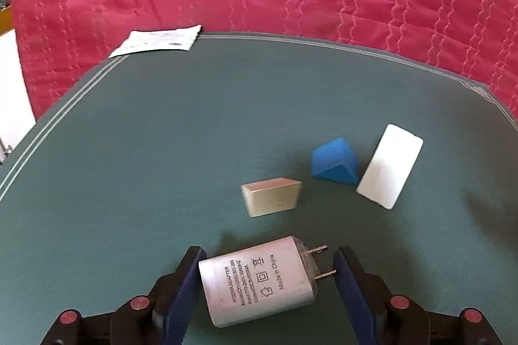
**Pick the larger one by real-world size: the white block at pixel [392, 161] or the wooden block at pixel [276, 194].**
the white block

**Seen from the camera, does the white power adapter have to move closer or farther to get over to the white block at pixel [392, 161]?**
farther

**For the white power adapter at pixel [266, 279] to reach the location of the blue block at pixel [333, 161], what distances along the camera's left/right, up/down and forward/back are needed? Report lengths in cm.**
4.7 centimetres right, then 5.4 centimetres up, then 8.8 centimetres forward

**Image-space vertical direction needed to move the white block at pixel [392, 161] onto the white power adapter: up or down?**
down

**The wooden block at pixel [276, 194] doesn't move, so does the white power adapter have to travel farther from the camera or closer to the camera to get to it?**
farther

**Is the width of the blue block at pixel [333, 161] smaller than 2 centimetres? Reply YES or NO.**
NO

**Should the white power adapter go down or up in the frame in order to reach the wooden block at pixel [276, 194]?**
up

